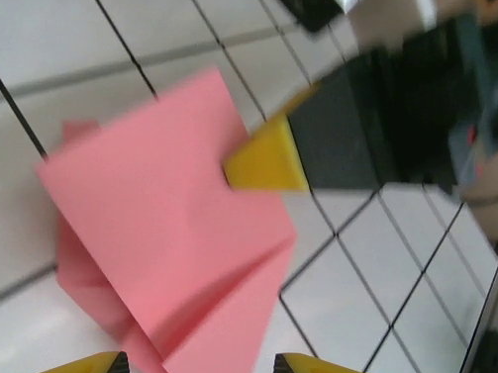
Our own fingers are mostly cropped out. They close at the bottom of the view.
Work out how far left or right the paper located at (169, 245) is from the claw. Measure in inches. 0.6 to the left
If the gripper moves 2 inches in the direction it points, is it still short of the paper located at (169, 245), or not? yes
